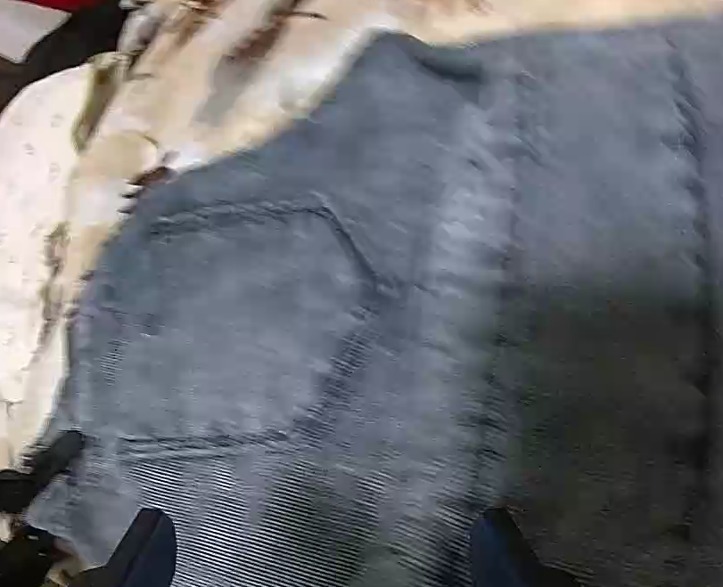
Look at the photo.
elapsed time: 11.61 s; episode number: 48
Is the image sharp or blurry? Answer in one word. Blurry
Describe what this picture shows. A close-up view of a blue-grey denim garment with a stitched pocket, lying over pale patterned fabric, with dark gripper tips at the bottom edge.
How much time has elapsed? 11.61 s
Work out how much farther the point at (x=141, y=80) lies from the camera than the point at (x=704, y=403) does. In millimetres, please. No need to be exact. Just the number. 368
Find the distance between the pants at (x=486, y=296) and the camera. In millimetres, please. No need to be exact. Just the number. 151
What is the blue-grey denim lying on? Cream fabric with brown markings
